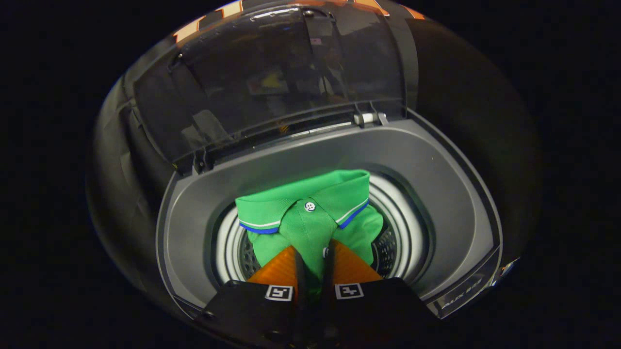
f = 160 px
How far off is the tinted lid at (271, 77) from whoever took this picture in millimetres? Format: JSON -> {"estimate_mm": 145}
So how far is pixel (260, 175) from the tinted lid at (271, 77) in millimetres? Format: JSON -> {"estimate_mm": 147}
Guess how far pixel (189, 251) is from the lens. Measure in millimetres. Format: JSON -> {"estimate_mm": 148}
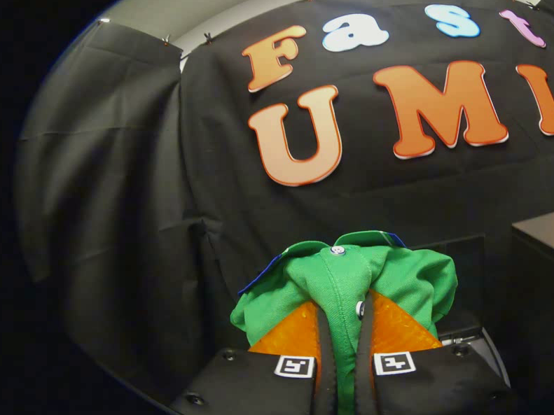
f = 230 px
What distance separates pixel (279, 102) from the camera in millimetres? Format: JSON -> {"estimate_mm": 726}
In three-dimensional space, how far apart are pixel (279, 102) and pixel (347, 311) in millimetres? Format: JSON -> {"estimate_mm": 786}
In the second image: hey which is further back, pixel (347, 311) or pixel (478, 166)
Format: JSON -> {"estimate": "pixel (478, 166)"}
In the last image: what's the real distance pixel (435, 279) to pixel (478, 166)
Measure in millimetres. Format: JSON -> {"estimate_mm": 562}
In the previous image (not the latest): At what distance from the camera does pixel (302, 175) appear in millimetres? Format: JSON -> {"estimate_mm": 220}
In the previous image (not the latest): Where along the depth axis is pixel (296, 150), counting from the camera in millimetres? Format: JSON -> {"estimate_mm": 189}
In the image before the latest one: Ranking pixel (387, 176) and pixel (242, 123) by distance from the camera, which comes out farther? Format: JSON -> {"estimate": "pixel (387, 176)"}
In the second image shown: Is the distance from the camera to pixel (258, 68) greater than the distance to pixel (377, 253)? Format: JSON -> {"estimate": true}
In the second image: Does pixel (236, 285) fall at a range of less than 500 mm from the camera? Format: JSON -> {"estimate": false}
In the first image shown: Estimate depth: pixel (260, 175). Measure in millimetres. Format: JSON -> {"estimate_mm": 205}
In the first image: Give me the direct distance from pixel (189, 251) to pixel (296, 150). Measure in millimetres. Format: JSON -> {"estimate_mm": 220}
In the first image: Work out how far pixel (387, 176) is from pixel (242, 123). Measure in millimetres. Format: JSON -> {"estimate_mm": 225}
